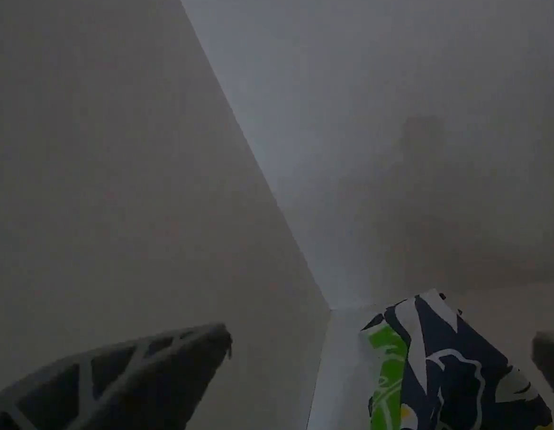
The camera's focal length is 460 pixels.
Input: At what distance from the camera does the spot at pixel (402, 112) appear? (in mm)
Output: The depth is 410 millimeters.
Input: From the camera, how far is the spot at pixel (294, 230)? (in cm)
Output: 52.9 centimeters, roughly.
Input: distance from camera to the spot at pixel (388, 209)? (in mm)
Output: 481 millimeters or so.
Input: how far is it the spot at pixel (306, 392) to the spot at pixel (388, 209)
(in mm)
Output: Roughly 214 millimeters.
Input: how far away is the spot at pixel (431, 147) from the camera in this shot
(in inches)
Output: The depth is 16.7 inches.
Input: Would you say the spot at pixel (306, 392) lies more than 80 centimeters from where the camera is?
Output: No.
